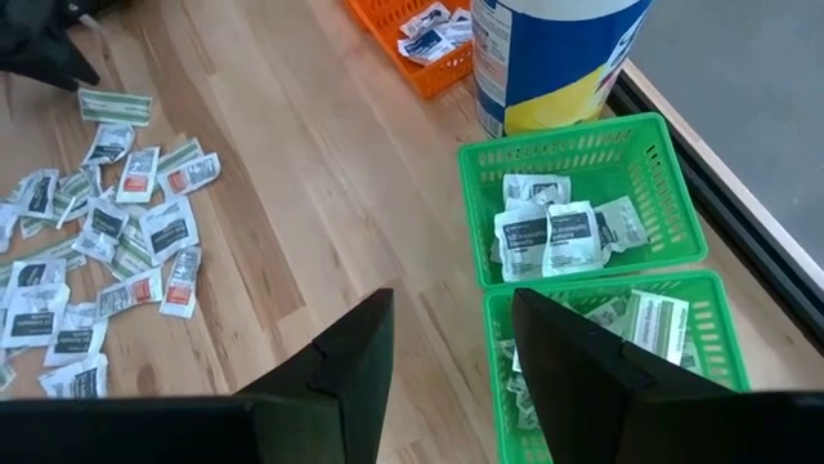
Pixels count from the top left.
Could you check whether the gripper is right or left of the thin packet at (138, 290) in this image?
Right

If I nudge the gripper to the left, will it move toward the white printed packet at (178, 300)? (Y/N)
Y

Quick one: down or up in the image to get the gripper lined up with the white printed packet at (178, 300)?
Down

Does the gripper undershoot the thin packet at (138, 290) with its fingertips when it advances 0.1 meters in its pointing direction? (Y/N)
Y

